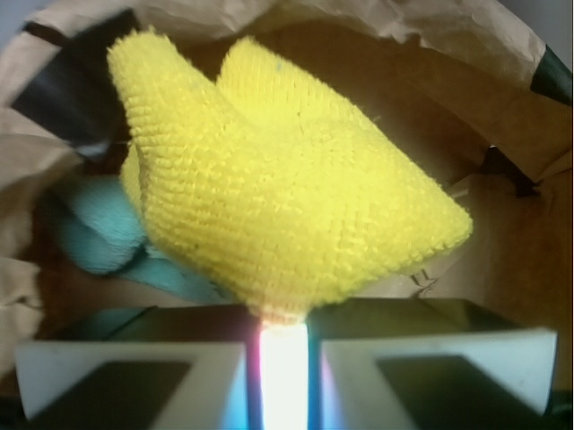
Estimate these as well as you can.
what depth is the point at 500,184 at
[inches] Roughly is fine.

6

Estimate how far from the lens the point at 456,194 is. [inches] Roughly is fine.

7

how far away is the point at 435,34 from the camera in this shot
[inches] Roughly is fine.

4

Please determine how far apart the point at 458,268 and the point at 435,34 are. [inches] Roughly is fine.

5

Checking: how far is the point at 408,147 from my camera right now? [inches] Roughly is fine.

7

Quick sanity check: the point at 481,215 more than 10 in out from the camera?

no

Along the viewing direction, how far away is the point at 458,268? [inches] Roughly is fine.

7

